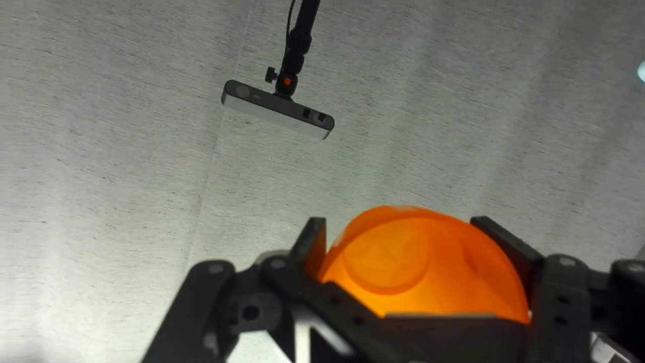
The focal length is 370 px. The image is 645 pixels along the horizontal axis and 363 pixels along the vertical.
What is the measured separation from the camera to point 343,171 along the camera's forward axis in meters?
1.07

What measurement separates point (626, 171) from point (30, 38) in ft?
5.52

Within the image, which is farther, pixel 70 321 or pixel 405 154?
pixel 70 321

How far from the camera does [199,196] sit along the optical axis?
1.08 m

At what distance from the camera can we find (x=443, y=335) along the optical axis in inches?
3.51

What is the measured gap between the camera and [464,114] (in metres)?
1.03

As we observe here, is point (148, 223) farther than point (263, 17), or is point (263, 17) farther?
point (148, 223)

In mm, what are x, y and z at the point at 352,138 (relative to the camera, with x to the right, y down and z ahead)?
(81, -126, 1045)

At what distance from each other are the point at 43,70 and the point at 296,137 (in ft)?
2.19

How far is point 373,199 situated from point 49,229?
960 mm

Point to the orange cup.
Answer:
(438, 269)

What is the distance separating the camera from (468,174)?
1.09 m

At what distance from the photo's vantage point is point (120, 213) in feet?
3.55

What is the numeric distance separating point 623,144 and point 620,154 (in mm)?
29

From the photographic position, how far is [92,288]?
1.16 meters

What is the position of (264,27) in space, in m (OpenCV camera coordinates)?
(-0.153, -0.399, 0.946)

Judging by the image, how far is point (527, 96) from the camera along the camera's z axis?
3.366 ft

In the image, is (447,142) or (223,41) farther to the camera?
(447,142)
